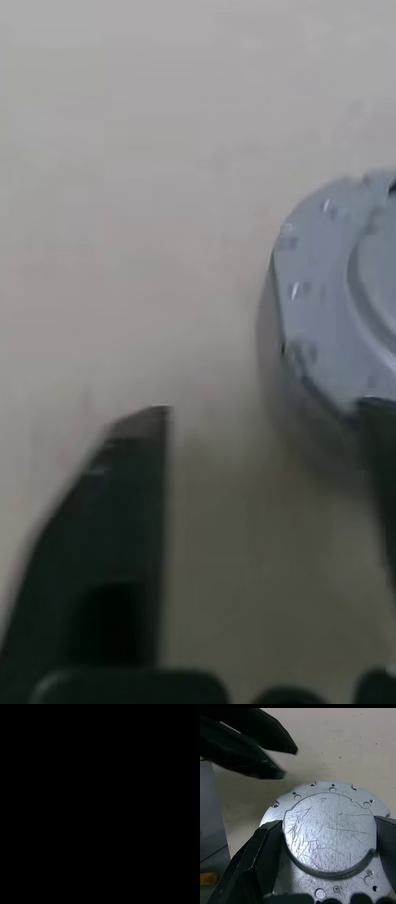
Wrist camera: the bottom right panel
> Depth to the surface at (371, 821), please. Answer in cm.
about 9.4 cm
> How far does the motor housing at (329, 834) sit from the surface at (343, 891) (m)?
about 0.029 m
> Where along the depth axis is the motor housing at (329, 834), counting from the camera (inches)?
about 3.6 in
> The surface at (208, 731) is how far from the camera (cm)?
about 9.4 cm
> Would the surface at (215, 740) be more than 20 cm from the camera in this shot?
no
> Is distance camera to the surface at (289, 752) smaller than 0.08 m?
no
